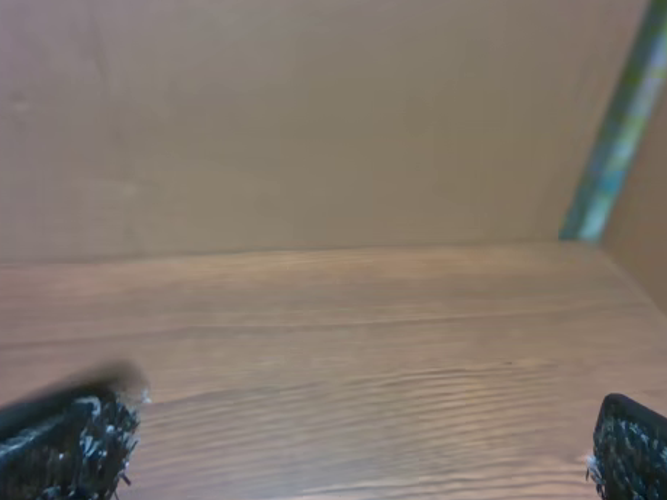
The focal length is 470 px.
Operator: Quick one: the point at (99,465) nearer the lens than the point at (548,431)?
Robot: Yes.
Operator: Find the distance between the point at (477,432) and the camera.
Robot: Around 47.3 cm.
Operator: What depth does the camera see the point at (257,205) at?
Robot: Around 68.3 cm.
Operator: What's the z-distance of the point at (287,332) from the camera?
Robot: Around 58.7 cm.
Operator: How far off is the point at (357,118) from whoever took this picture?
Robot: Around 62.5 cm.
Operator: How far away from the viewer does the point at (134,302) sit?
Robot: Around 62.9 cm.
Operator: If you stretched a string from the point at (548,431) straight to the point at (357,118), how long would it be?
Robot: Around 43.9 cm.
